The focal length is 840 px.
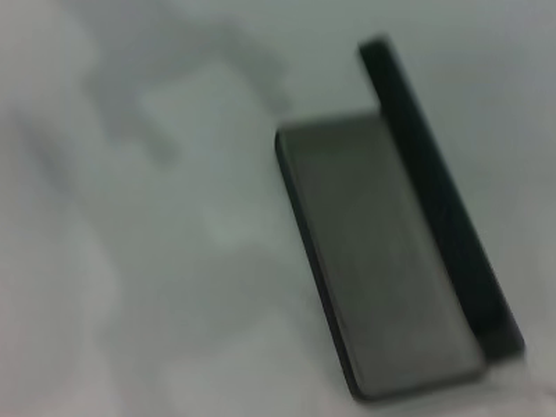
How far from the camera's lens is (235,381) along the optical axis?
0.396 m

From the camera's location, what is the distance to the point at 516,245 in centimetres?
44.2

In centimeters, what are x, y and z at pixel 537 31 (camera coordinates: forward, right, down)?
(53.9, 16.7, -11.4)

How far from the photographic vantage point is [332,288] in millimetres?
413

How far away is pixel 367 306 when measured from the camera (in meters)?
0.407

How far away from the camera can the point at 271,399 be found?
1.284ft

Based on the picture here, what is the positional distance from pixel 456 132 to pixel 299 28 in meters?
0.126

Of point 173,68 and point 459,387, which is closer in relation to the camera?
point 459,387

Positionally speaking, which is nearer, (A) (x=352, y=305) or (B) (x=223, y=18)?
(A) (x=352, y=305)

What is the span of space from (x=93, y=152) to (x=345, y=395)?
195 millimetres

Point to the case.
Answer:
(401, 238)

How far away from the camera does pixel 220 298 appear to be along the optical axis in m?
0.422

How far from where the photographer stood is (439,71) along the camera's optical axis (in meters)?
0.513

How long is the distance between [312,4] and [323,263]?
0.680 ft

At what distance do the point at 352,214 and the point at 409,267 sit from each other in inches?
1.62

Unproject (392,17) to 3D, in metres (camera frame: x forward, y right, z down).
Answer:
(0.543, 0.074, -0.124)

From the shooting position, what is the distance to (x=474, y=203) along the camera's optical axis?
1.500ft
